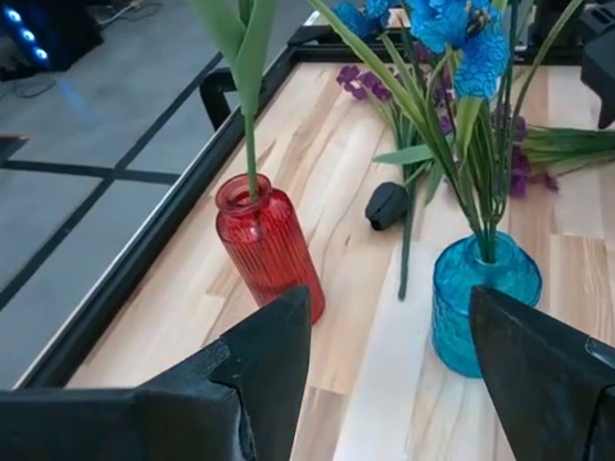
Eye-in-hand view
First claim: the red vase at (258, 224) is not nearer the camera than the small dark bud at (387, 209). Second claim: the small dark bud at (387, 209) is not nearer the camera than the red vase at (258, 224). Which is mistaken, the second claim or the first claim?
the first claim

If the camera were centred on the red vase at (258, 224) and should pan to centre the blue vase at (511, 275), which pan direction would be an error, right or left?
left

If the blue vase at (511, 275) and the red vase at (258, 224) traded places, would the red vase at (258, 224) end up to the right or left of the blue vase at (511, 275)?
right

If the arm drove the camera straight at either of the small dark bud at (387, 209) or the blue vase at (511, 275) at the same speed, which would leave more time to stop before impact?
the small dark bud

